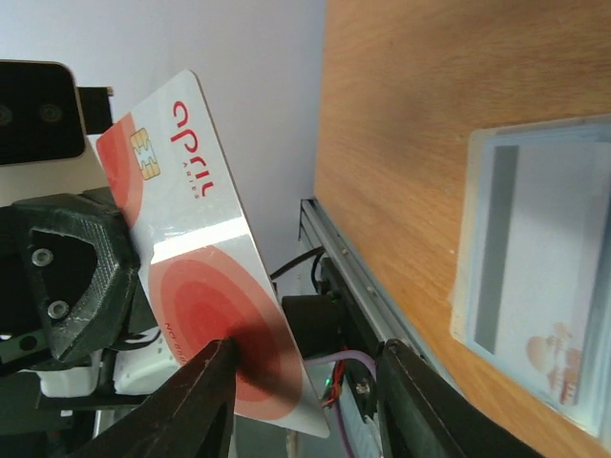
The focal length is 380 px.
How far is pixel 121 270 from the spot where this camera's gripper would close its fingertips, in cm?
5.6

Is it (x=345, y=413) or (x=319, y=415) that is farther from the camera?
(x=345, y=413)

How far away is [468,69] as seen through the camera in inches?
7.41

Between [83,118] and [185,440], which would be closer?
[185,440]

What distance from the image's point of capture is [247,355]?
96 millimetres

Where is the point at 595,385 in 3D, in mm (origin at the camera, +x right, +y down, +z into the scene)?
(89, 48, 113)

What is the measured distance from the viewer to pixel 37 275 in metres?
0.139

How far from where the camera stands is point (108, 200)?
132 mm

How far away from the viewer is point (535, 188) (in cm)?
13.3

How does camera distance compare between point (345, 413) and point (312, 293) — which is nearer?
point (345, 413)

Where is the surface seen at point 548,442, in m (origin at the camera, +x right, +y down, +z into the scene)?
(0.093, 0.082, 0.141)

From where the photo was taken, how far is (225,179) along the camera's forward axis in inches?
3.10

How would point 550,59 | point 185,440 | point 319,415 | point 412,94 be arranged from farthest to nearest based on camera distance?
point 412,94
point 550,59
point 319,415
point 185,440

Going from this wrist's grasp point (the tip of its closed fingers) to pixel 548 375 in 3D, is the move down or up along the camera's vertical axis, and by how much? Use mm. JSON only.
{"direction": "down", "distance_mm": 18}

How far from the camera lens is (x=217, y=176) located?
79 mm

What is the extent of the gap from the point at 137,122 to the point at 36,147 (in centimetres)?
11.2

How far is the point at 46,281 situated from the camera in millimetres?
138

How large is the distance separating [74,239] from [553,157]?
0.174 meters

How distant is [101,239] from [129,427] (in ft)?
0.210

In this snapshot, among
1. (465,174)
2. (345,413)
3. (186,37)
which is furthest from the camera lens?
(186,37)

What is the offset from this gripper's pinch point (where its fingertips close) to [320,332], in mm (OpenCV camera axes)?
(16, 66, 257)

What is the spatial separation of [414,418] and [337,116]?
1.333 ft

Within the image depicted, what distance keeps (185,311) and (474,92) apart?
0.551 ft

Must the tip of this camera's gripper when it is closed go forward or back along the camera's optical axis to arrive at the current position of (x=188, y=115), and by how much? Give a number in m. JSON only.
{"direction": "back", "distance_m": 0.017}

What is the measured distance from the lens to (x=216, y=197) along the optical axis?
3.22 inches

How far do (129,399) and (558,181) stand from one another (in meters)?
0.522

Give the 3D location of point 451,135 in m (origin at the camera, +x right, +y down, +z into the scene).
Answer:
(0.081, -0.050, 0.204)
